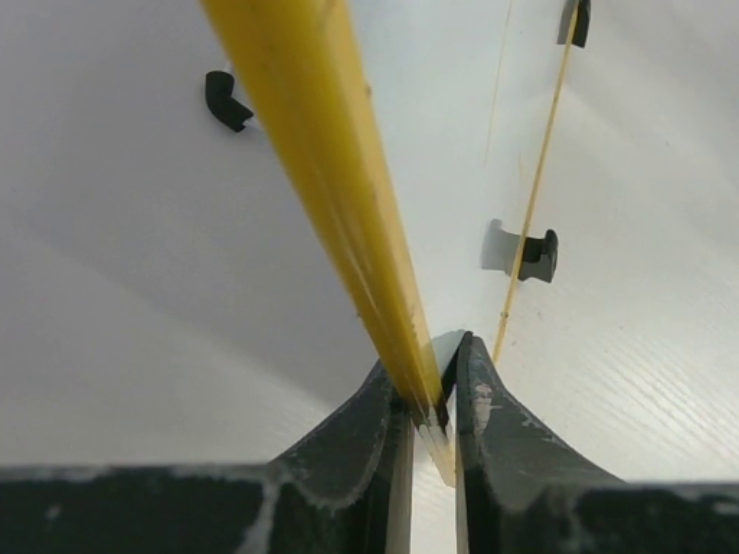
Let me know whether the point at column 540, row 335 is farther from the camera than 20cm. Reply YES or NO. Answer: YES.
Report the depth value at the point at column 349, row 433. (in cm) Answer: It's 9.0cm away.
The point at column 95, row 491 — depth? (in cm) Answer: Estimated at 3.6cm.
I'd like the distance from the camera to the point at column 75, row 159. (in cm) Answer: Estimated at 22.9cm.
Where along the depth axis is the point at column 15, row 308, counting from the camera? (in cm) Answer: Somewhere near 20.9cm.
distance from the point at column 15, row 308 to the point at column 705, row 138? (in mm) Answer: About 415mm apart.
